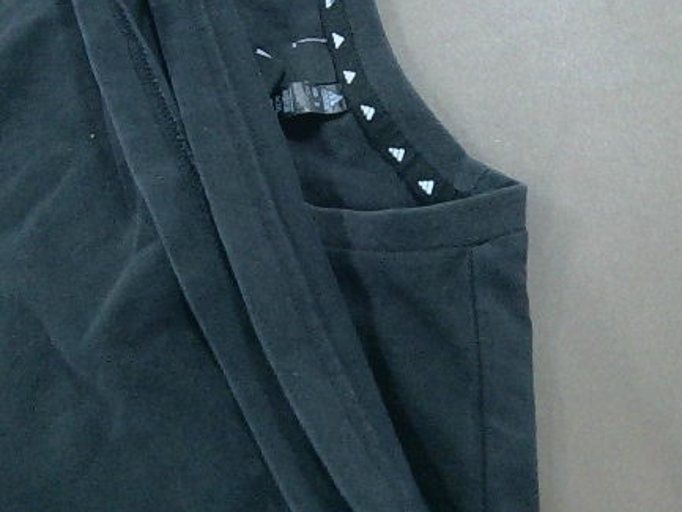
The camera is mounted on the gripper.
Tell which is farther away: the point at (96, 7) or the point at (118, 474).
point at (96, 7)
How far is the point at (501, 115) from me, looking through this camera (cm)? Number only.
26.8
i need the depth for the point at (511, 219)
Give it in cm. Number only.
24.0
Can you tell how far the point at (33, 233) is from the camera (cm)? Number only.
27.5
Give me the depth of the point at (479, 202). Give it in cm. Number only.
24.1
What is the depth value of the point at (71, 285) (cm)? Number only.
26.5
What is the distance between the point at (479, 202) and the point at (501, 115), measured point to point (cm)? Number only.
4.6
